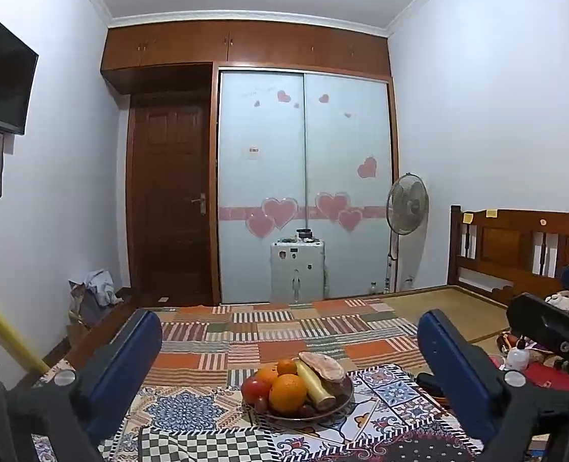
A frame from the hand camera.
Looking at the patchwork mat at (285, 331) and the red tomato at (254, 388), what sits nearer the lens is the red tomato.
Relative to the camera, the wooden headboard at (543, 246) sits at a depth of 112 centimetres.
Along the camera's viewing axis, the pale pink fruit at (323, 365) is 50 centimetres out.
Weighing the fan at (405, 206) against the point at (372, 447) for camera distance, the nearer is the point at (372, 447).
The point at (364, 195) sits 255 centimetres from the camera.
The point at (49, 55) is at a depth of 126 centimetres.
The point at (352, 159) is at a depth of 252 centimetres.
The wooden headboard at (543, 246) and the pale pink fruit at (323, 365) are 135 centimetres apart.
